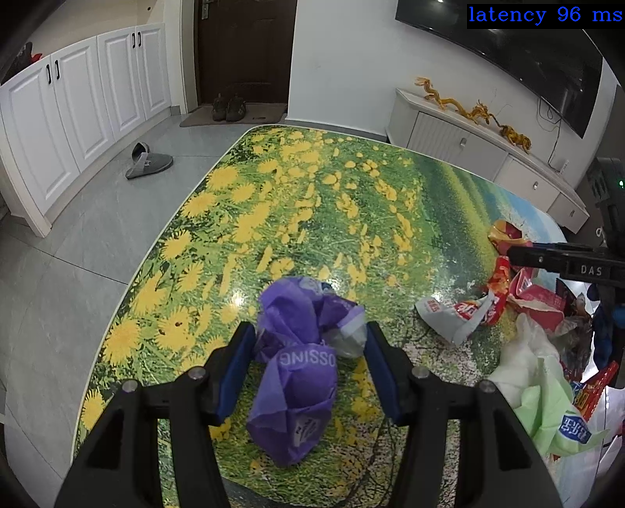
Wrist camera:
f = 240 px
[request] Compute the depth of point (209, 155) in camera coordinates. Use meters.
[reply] 1.107 m.
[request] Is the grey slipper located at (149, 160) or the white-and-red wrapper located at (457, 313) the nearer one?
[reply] The white-and-red wrapper.
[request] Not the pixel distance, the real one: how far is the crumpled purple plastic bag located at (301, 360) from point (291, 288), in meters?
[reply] 0.030 m.
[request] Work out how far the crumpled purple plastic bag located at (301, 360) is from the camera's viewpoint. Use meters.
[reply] 0.084 m.
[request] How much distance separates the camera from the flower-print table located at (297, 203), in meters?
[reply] 0.201 m.
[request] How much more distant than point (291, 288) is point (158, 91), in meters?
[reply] 1.153 m.
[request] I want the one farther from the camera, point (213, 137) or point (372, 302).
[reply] Point (213, 137).
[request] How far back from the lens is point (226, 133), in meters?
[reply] 1.282 m.
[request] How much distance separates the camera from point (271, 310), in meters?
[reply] 0.096 m.
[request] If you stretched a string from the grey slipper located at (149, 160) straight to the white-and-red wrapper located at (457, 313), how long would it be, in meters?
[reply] 1.356 m.
